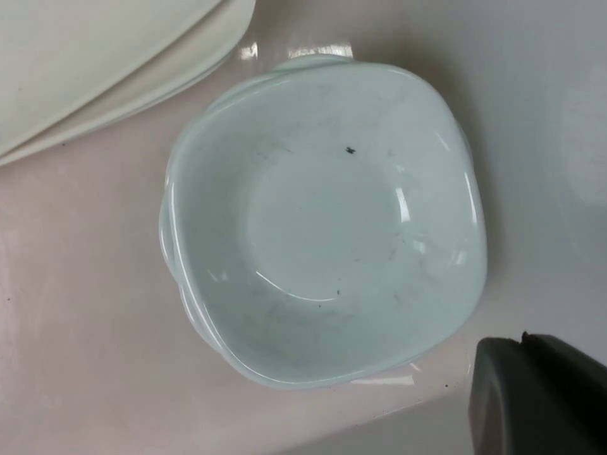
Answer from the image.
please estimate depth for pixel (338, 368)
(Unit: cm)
23.6 centimetres.

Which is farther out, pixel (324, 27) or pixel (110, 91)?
Pixel (324, 27).

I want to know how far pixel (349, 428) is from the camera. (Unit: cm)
29.8 centimetres.

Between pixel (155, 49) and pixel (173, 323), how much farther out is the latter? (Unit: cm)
4.5 centimetres.

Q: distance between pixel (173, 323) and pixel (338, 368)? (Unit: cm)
8.7 centimetres.

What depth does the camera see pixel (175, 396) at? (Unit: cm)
27.9 centimetres.

